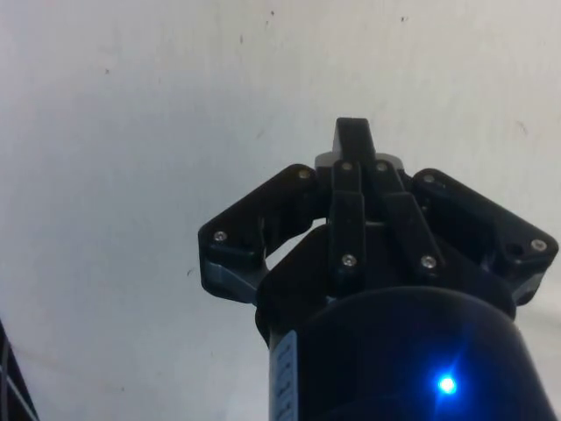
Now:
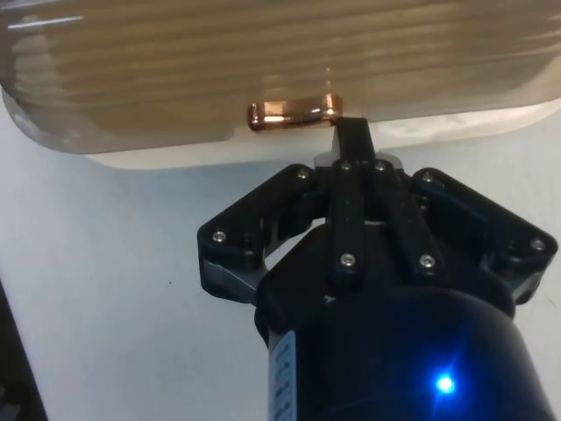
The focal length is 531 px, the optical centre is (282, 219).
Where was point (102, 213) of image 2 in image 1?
out of view
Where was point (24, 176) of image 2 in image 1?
out of view
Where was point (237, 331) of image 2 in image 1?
[186, 139]
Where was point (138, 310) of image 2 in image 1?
[68, 106]
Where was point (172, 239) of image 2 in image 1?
[111, 18]
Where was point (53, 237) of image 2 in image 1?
out of view
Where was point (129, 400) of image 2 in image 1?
[60, 209]
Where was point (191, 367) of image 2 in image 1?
[132, 176]
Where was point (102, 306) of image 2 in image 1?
[23, 98]
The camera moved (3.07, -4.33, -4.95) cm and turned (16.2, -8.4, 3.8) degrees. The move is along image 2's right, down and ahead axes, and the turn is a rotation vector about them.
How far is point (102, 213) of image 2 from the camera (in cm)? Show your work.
In image 1: out of view, so can't triangulate
Depth ≈ 51.0 cm
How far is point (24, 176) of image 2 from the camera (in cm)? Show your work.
In image 1: out of view, so can't triangulate
Depth ≈ 50.7 cm
